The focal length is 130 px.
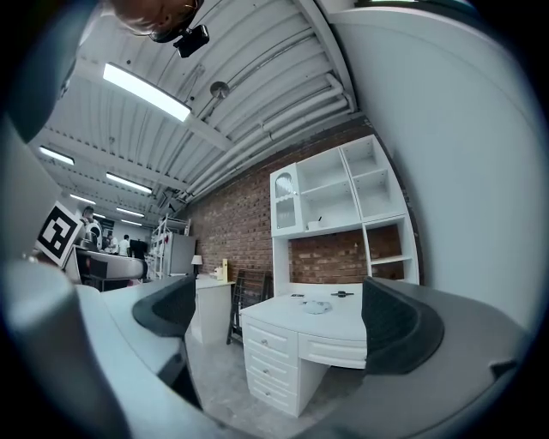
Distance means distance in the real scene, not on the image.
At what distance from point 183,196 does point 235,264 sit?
2.40 meters

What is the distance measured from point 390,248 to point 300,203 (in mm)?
807

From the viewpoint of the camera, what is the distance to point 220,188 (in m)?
2.56

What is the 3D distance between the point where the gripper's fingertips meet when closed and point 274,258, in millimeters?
985

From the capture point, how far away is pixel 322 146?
138.2cm

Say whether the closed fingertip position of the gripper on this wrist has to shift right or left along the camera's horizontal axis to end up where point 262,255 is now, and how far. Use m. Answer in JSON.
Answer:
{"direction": "left", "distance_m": 0.137}

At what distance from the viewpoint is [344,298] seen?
755 millimetres

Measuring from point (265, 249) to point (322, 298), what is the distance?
85.1cm

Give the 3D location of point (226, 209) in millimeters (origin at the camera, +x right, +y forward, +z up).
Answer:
(-853, 2216, 113)

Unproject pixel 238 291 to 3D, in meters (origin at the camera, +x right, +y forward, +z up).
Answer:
(-0.444, 1.437, -0.932)

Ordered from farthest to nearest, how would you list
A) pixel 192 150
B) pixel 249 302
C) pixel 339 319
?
1. pixel 192 150
2. pixel 249 302
3. pixel 339 319

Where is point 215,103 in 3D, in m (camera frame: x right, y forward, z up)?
(-0.772, 1.300, 1.498)

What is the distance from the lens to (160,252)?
2349 mm

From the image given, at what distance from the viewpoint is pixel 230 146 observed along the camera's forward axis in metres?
1.93

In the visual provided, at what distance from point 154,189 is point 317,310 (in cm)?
466.1

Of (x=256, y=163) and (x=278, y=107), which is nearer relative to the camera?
(x=278, y=107)

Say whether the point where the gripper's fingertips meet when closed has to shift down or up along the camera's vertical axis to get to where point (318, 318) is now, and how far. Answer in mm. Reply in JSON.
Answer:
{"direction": "down", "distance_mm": 473}

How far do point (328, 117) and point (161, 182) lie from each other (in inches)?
141.48

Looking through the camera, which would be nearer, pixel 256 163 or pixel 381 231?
pixel 381 231

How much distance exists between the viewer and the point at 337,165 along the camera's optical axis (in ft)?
3.65

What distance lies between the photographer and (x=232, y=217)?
80.06 inches

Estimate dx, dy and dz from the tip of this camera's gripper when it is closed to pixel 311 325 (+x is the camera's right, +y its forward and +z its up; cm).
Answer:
(18.4, 37.8, -46.0)

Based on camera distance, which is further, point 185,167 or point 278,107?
point 185,167

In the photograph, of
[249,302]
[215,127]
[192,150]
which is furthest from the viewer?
[192,150]

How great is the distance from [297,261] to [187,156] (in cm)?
273.0

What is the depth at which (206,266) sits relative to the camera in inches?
86.70

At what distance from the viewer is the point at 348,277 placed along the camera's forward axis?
3.050 ft
